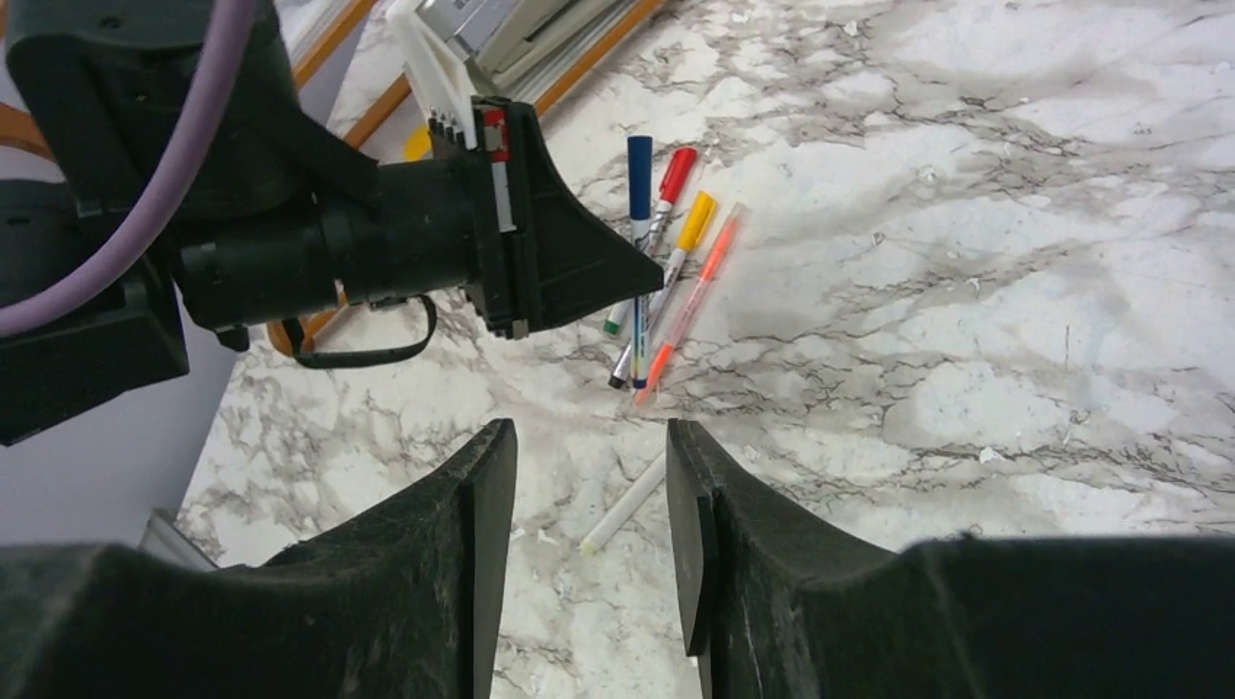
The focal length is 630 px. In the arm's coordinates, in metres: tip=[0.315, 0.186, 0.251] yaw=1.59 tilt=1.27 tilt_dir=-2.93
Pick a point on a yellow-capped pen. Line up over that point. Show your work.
Yellow-capped pen: pixel (705, 204)
Going straight down, the gripper lands at: (833, 512)
Gap right in the picture ≈ -0.056 m
Gap up in the picture ≈ 0.202 m
Picture right, in the arm's axes = (cos(yaw), sin(yaw)) = (cos(1.59), sin(1.59)) = (-0.019, 1.000)
Picture up, in the arm's axes = (-sin(yaw), cos(yaw)) = (-1.000, -0.019)
Move = gap right × picture right + gap up × picture up = -0.056 × (-0.019, 1.000) + 0.202 × (-1.000, -0.019) = (-0.201, -0.060) m
New position = tip + move = (0.315, 0.186) + (-0.201, -0.060) = (0.114, 0.126) m
Distance to move = √((-0.201)² + (-0.060)²) = 0.210 m
Lined up before moving (within 0.02 m)? 0.210 ≥ 0.02, so no
